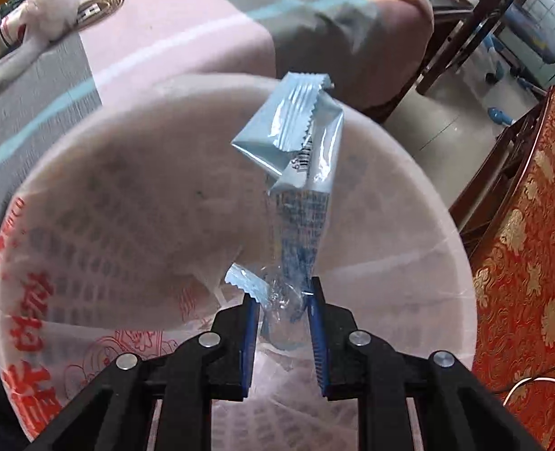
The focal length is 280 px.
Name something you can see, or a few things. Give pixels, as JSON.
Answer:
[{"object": "red patterned cushion", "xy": [546, 240]}]

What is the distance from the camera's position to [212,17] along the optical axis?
17.4 cm

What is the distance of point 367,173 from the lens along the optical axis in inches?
6.36

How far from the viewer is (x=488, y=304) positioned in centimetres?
23.5

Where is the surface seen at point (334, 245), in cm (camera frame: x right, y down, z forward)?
(4.5, 1.6, 21.7)

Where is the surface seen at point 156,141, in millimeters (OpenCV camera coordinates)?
(-76, -51, 155)

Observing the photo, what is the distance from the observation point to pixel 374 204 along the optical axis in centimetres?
17.0

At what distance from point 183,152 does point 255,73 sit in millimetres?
81

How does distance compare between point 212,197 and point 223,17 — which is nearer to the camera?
point 223,17

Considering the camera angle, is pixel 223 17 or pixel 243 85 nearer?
pixel 243 85

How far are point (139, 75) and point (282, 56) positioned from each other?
0.110m

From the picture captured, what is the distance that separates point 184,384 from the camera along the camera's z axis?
2.30 inches

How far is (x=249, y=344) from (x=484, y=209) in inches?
22.75

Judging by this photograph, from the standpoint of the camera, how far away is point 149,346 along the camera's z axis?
0.726 feet

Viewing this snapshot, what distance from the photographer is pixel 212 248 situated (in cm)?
31.2

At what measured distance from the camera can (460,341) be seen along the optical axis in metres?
0.120

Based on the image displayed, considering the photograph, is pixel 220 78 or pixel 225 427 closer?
pixel 220 78

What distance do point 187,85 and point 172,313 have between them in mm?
233
